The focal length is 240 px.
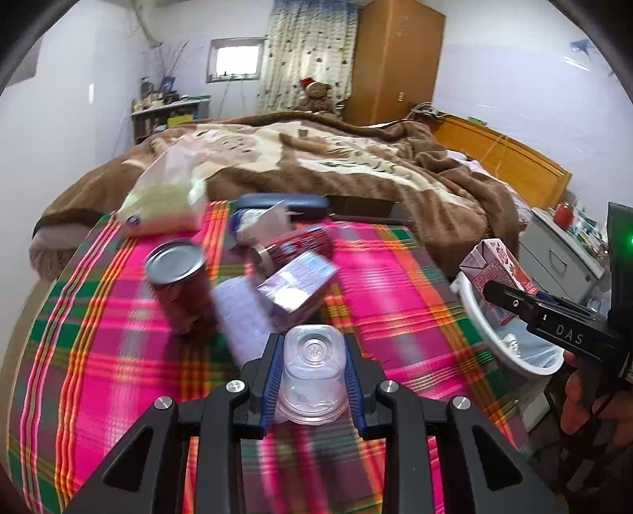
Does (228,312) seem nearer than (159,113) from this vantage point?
Yes

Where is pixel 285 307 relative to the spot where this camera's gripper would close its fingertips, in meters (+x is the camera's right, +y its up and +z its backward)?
(-0.022, 0.012, -0.053)

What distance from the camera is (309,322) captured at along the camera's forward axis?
235mm

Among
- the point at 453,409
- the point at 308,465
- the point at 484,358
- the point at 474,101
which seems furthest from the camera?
the point at 474,101

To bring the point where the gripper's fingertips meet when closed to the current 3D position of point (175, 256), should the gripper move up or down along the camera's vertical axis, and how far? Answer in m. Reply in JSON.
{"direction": "up", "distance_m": 0.051}

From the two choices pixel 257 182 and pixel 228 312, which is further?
pixel 257 182

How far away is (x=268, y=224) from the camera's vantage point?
0.28 metres

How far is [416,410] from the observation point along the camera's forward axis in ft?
0.22

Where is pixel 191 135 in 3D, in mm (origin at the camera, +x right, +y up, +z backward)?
(-678, 786, -1058)

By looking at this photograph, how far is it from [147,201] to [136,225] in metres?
0.04

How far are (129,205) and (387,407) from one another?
394mm

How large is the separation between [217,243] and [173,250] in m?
0.15

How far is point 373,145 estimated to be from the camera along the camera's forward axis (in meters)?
1.14

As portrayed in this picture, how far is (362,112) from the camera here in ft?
5.89

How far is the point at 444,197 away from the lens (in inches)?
28.78

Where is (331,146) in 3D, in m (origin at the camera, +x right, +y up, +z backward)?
(0.073, 0.548, -0.912)

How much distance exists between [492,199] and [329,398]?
0.94 m

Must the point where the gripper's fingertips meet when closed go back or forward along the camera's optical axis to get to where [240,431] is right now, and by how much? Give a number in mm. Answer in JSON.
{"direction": "back", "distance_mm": 64}

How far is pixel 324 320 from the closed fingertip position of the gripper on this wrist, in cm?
11.0

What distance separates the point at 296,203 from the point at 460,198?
0.73 metres

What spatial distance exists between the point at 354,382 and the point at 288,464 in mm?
111

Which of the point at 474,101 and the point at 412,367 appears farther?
the point at 474,101

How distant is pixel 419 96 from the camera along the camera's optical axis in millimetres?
1526

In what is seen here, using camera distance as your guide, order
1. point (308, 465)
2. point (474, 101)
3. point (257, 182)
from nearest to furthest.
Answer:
point (308, 465)
point (257, 182)
point (474, 101)

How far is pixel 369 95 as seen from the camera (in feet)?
5.36

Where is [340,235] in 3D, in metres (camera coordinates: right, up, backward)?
(0.039, 0.063, -0.356)

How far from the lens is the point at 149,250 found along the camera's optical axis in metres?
0.28
